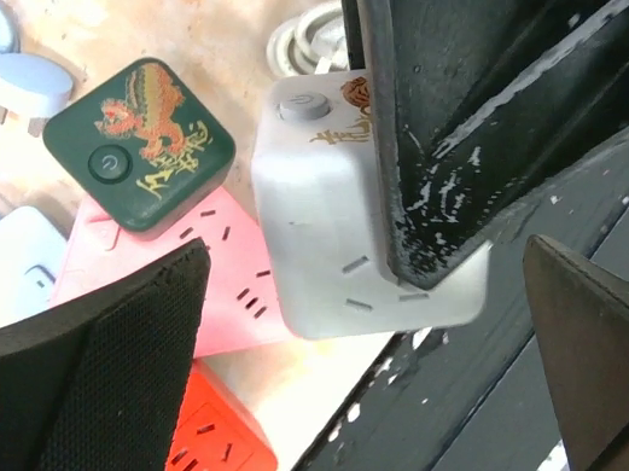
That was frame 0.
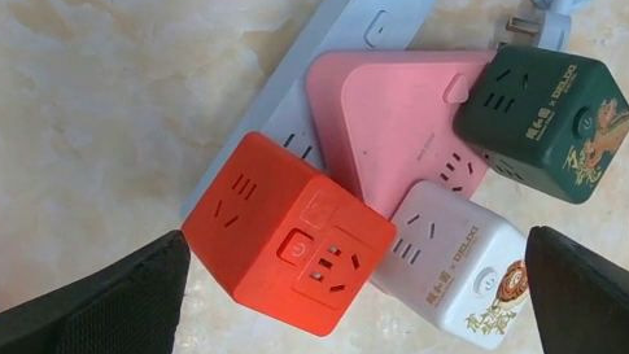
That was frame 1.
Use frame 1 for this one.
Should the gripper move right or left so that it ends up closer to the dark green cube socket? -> right
